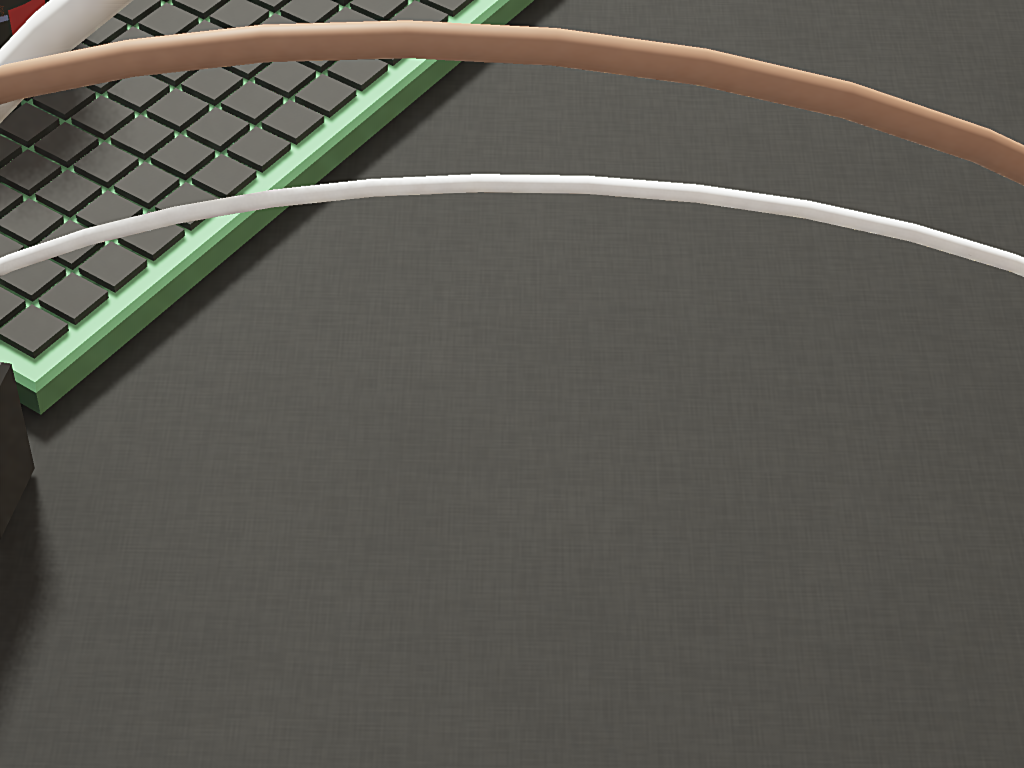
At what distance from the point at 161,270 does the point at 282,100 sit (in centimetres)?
9.6

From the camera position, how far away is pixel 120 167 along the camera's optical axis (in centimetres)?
73.6

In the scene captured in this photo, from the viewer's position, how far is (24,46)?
523 millimetres

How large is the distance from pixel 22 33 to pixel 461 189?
12.0cm

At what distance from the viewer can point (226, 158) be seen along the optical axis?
74.0cm

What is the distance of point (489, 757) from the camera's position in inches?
23.06

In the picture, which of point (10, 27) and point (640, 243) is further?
point (10, 27)

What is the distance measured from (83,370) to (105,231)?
0.173m

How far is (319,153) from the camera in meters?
0.749

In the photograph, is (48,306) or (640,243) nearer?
(48,306)

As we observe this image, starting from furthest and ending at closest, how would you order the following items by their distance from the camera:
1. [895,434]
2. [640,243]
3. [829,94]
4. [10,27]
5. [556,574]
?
[10,27] → [640,243] → [895,434] → [556,574] → [829,94]

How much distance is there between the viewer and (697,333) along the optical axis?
706 millimetres

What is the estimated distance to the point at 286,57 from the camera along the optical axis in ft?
1.375

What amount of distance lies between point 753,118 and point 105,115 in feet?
0.783

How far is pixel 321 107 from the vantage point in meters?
0.761

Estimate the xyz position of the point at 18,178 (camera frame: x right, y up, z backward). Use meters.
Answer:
(-0.172, 0.071, -0.731)

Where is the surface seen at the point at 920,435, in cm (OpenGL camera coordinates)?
(13.1, -1.7, -67.4)

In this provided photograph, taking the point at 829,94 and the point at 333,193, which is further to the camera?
the point at 333,193

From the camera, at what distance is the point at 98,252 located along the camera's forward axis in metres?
0.705

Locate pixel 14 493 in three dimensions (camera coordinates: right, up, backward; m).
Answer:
(-0.152, -0.033, -0.642)

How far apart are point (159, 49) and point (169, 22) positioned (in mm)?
386

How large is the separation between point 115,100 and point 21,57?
244 millimetres

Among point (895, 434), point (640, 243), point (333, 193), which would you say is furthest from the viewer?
point (640, 243)
